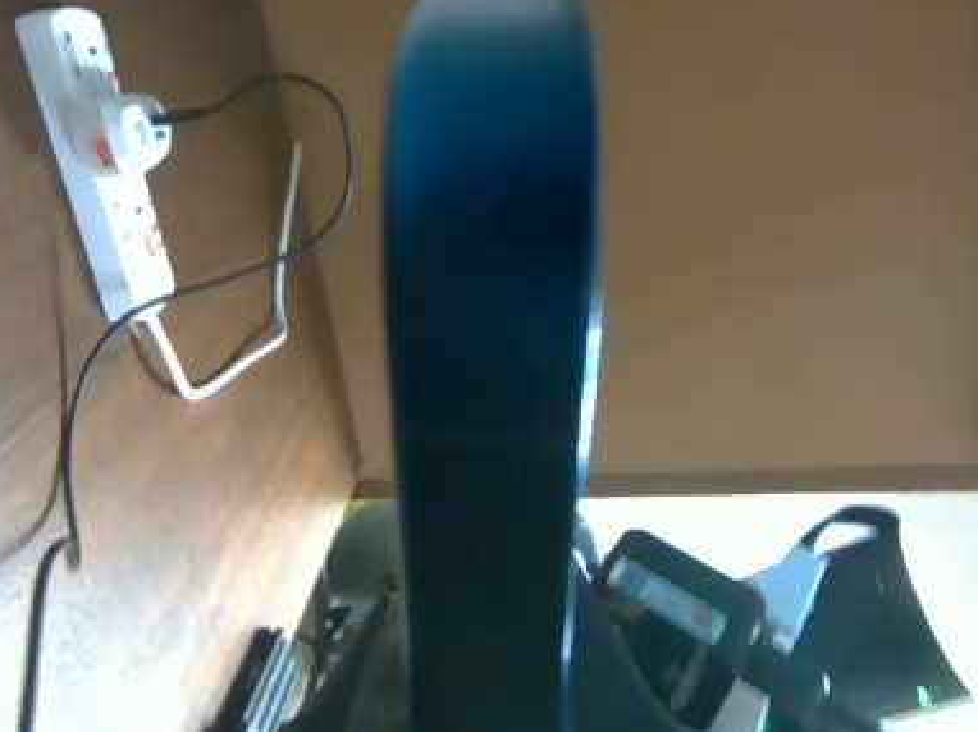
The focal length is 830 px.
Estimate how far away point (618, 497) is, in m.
1.028
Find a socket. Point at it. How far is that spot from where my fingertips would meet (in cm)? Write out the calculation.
Where the fingertips would meet: pixel (501, 581), depth ≈ 9.5 cm
Socket: pixel (60, 34), depth ≈ 51.3 cm
Forward = object depth - fingertip depth = 51.3 - 9.5 = 41.8 cm
Right of the fingertips ≈ -27.9 cm
Down from the fingertips ≈ -19.2 cm
Distance = √(forward² + right² + down²) = √(41.8² + (-27.9)² + (-19.2)²) = 53.8 cm
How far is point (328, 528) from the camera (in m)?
0.935
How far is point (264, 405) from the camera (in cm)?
80.6
